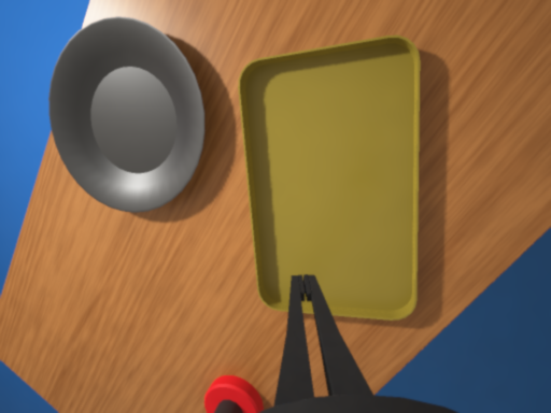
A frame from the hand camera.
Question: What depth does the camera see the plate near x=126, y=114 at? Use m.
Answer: Roughly 0.399 m.

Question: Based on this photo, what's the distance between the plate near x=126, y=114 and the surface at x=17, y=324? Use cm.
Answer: 48.8 cm or so.

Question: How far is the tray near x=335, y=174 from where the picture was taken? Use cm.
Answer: About 33.9 cm from the camera.

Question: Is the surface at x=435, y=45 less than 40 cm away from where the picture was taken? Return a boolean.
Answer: true

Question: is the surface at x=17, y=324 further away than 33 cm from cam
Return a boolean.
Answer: true

